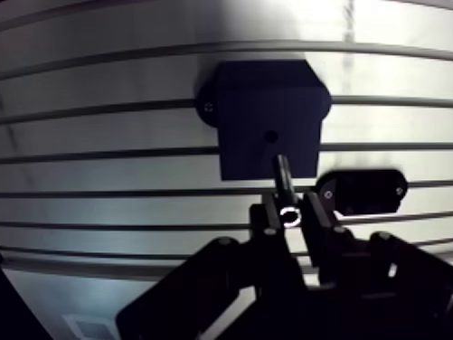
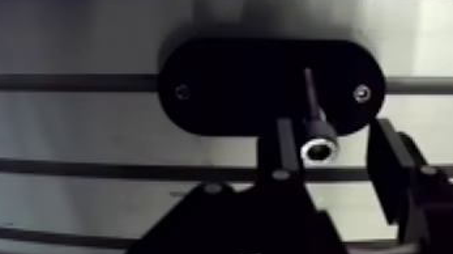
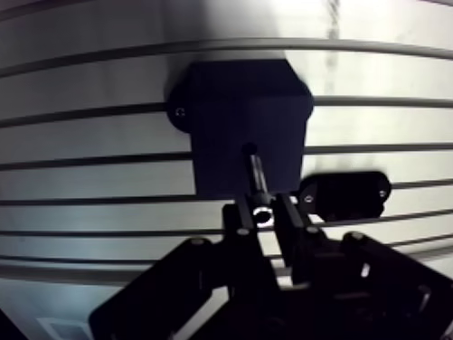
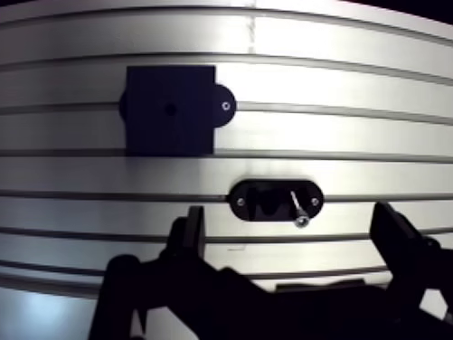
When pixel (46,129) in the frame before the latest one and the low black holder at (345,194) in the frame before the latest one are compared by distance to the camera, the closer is pixel (46,129) in the frame before the latest one.
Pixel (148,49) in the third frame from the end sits 22.8 cm from the camera.
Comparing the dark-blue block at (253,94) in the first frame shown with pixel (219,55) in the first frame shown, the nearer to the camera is the dark-blue block at (253,94) in the first frame shown.
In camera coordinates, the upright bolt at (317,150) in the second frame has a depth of 19.0 cm.
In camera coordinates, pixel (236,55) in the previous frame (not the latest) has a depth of 25.5 cm.
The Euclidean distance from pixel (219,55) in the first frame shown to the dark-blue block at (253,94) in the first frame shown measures 7.5 cm.
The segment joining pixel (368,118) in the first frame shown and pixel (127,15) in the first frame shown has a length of 23.6 cm.
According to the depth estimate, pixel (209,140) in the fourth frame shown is 29.0 cm from the camera.
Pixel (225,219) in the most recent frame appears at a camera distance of 38.3 cm.
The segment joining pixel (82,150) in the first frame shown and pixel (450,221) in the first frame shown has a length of 45.0 cm.
